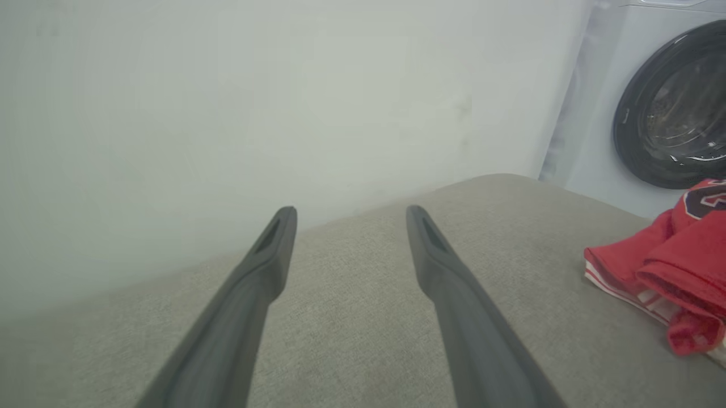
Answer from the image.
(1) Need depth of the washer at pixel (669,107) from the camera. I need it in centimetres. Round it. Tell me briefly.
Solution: From the lens, the washer at pixel (669,107) is about 79 centimetres away.
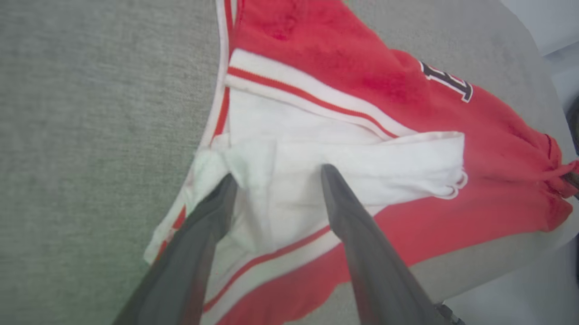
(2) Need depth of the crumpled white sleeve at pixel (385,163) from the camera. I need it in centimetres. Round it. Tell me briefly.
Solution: From the lens, the crumpled white sleeve at pixel (385,163) is about 13 centimetres away.
